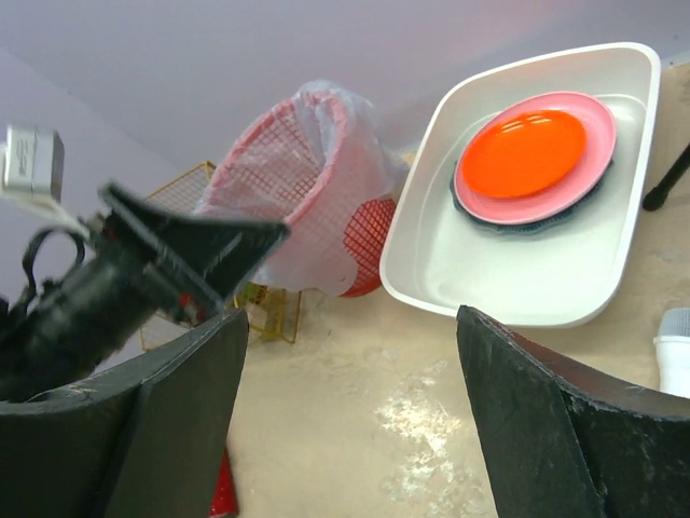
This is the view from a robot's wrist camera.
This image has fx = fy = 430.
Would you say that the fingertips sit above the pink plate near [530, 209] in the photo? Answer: no
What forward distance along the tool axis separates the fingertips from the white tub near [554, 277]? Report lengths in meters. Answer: 0.218 m
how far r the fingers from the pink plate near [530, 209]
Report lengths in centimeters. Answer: 42.3 cm
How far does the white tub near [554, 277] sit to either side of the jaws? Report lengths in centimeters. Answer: 23.2 cm right
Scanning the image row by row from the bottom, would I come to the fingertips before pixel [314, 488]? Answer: no
